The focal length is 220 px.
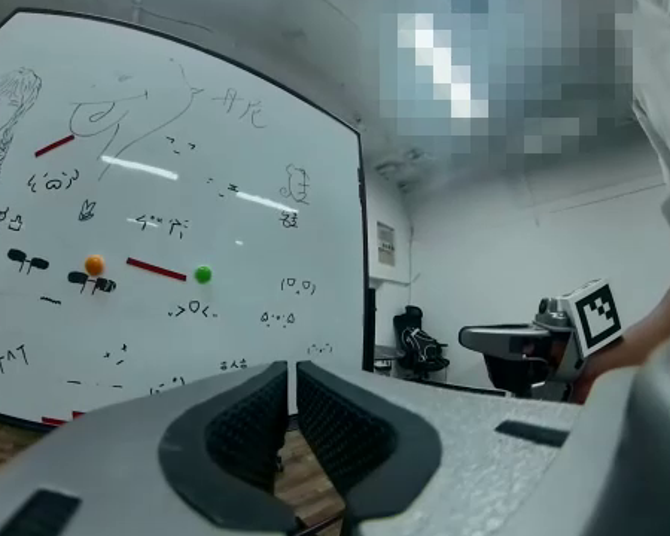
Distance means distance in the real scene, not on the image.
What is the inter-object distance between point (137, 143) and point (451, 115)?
10.760 feet

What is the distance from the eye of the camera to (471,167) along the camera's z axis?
3042 mm

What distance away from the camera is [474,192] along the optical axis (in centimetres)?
300.4

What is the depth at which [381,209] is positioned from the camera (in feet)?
10.48

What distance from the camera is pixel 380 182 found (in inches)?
128.67

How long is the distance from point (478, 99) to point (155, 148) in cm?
330.1

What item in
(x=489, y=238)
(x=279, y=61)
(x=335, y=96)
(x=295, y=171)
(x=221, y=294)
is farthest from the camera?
(x=489, y=238)

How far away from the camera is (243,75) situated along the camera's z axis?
46.4 cm

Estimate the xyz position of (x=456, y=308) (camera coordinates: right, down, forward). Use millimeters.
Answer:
(1669, 567, 3001)

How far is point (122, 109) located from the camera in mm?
252

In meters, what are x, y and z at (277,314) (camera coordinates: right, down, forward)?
(-0.123, 0.104, 0.476)

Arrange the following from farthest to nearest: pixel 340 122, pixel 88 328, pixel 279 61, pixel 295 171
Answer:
pixel 279 61
pixel 340 122
pixel 295 171
pixel 88 328

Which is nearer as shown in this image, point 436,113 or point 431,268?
point 436,113

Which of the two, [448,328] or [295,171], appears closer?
[295,171]

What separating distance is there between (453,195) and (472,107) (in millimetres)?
1606

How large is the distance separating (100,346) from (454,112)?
3.50m

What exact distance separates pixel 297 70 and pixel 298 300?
229.0cm

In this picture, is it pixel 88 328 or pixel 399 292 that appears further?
pixel 399 292

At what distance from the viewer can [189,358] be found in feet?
1.11

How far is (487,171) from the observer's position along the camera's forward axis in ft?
9.42

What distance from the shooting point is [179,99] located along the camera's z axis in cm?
34.1

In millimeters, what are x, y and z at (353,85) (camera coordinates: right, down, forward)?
(281, -1970, 2045)

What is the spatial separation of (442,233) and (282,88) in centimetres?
326.5
